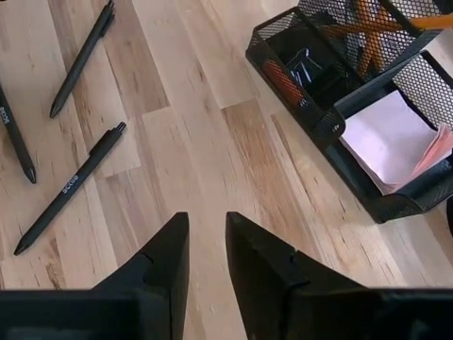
Relative to the gripper, the black pen at x=108, y=141 is on the left.
Relative to where the gripper currently aims, the organizer at x=277, y=48 lies 8.1 cm to the right and 6.2 cm up.
Along the tool axis, the organizer at x=277, y=48 sits beyond the tool tip by 22.3 cm.
